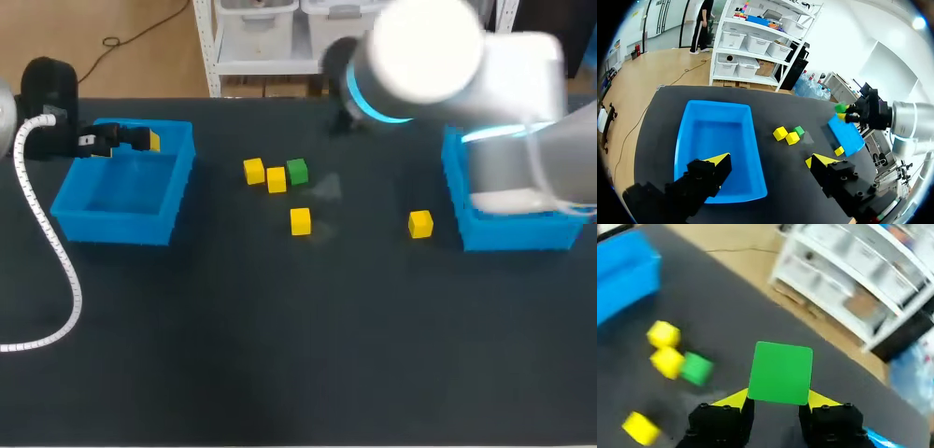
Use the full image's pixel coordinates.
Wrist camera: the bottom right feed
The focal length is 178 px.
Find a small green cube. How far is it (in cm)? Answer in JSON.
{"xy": [781, 373], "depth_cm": 8.4}
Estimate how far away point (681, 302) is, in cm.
28.6
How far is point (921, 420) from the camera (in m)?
0.340
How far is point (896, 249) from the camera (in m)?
1.253
